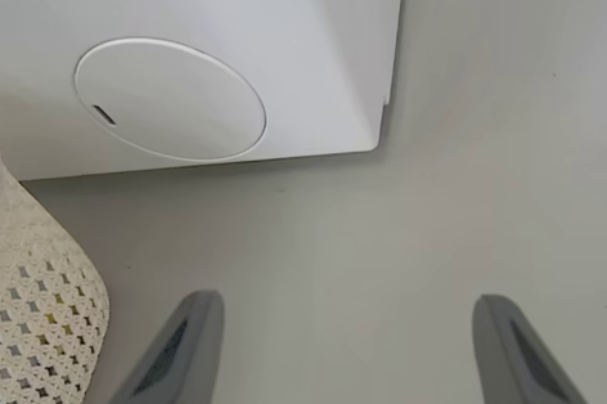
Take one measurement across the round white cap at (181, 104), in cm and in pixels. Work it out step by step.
True span ≈ 11.2 cm
Endpoints: (76, 64), (262, 136)
Span in pixels = √((262 - 76)² + (136 - 64)²) = 199 px
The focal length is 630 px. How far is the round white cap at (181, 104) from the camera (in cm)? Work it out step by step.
Depth = focal length × true span / span in pixels = 630 × 11.2 / 199 = 35.5 cm
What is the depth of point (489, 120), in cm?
39.4
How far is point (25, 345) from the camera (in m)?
0.32
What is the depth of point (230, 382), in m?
0.36
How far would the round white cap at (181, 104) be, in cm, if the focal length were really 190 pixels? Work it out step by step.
Depth = focal length × true span / span in pixels = 190 × 11.2 / 199 = 10.7 cm
